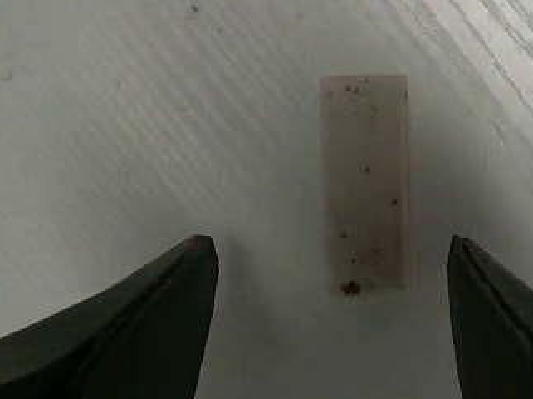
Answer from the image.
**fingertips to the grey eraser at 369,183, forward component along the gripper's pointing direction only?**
Approx. 1.8 cm.

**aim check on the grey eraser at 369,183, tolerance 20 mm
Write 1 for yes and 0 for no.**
1

